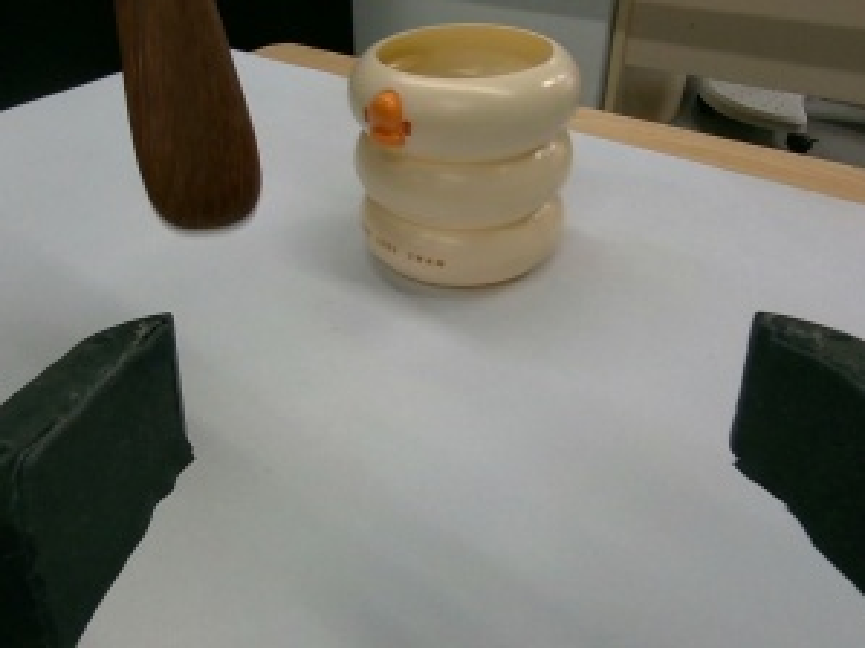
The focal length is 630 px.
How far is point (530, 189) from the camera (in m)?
0.272
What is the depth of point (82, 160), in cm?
43.6
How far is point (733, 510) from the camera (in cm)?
20.3
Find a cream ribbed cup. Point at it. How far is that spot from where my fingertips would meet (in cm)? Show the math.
Where the fingertips would meet: at (453, 337), depth ~ 11.2 cm
Cream ribbed cup: at (464, 157), depth ~ 25.6 cm
Forward = object depth - fingertip depth = 25.6 - 11.2 = 14.4 cm
Right of the fingertips ~ 1.6 cm
Down from the fingertips ~ -6.5 cm
Total distance = sqrt(forward**2 + right**2 + down**2) = sqrt(14.4**2 + 1.6**2 + (-6.5)**2) = 15.9 cm
